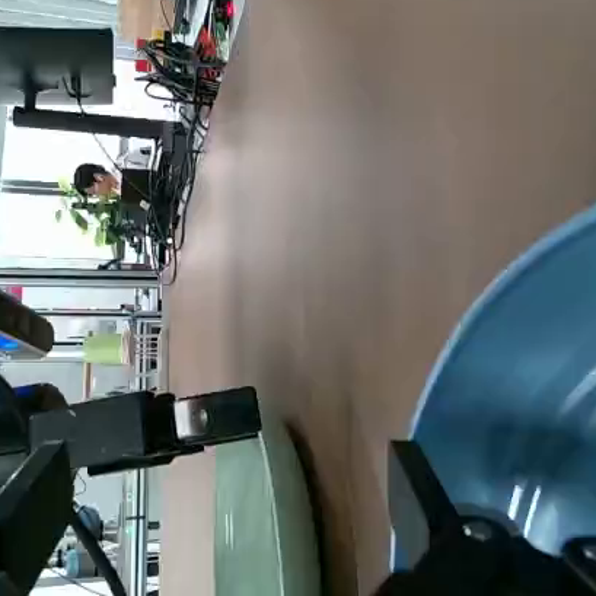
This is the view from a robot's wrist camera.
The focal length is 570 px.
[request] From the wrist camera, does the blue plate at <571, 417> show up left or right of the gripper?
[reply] Right.
